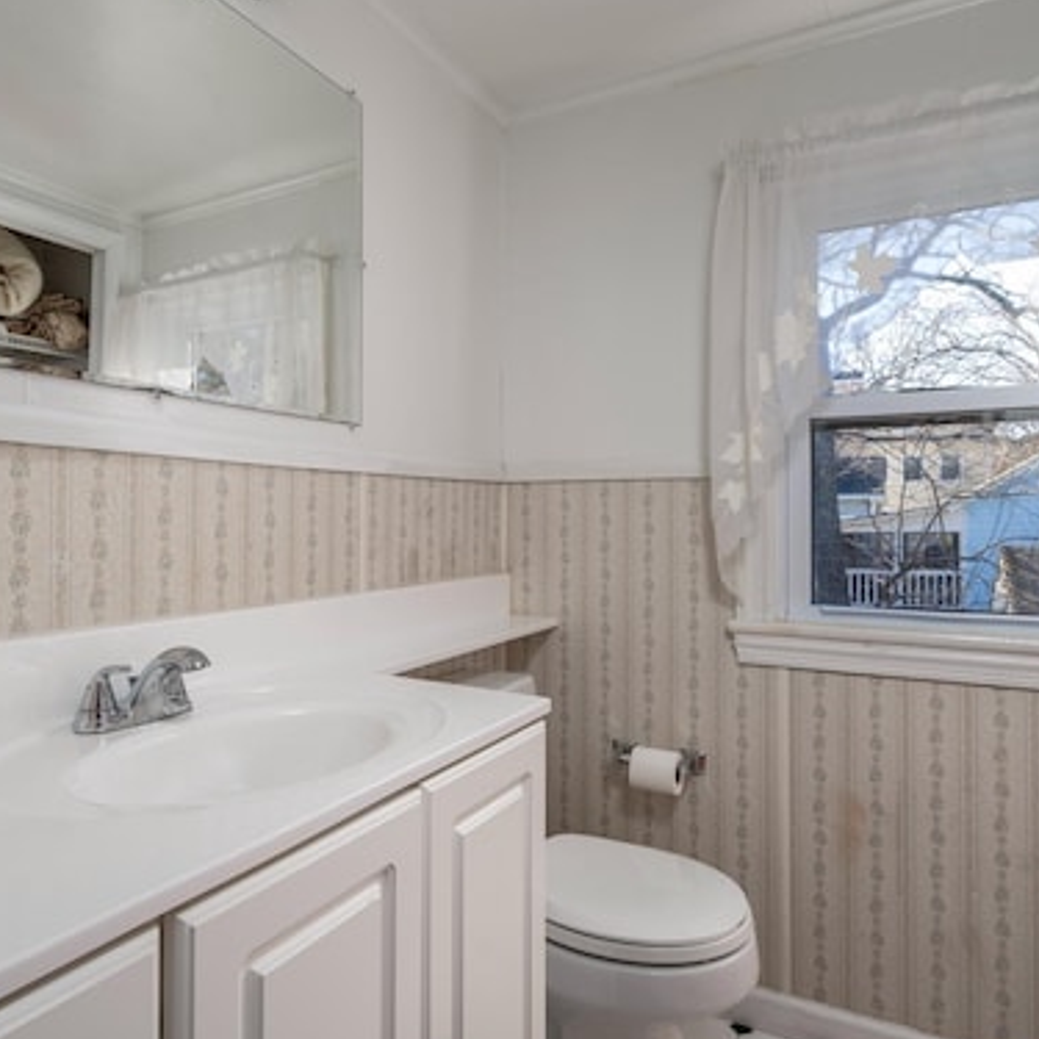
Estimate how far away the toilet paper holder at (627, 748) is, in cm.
182.8
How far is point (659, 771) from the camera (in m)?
1.78
